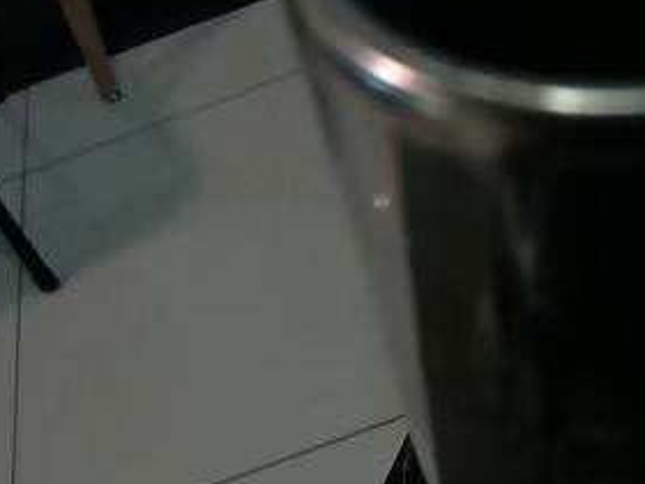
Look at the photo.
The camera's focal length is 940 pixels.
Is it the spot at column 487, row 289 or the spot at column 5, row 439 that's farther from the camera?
The spot at column 5, row 439
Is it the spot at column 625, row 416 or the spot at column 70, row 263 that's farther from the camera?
The spot at column 70, row 263
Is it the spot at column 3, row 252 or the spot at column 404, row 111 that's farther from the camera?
The spot at column 3, row 252
